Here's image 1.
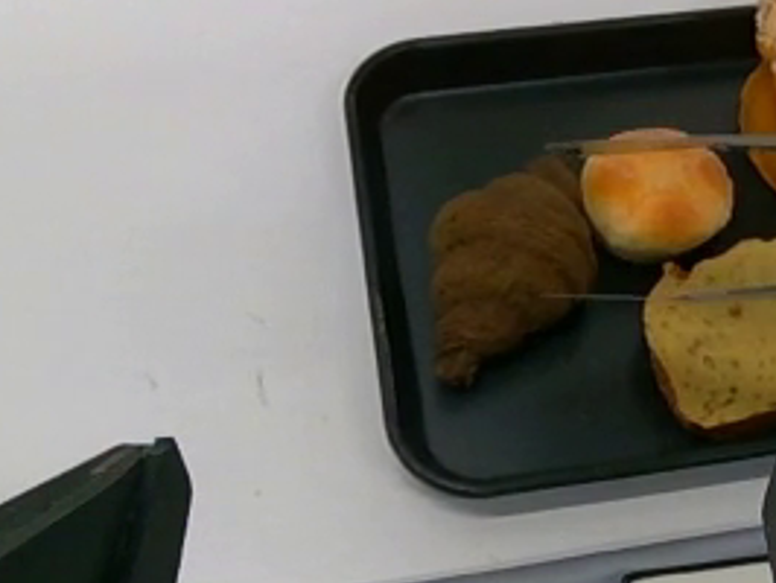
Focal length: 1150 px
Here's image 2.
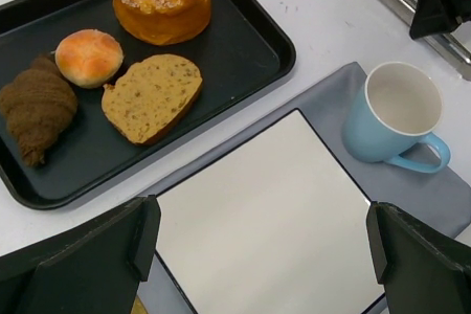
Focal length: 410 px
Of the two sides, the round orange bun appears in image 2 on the left.
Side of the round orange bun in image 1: right.
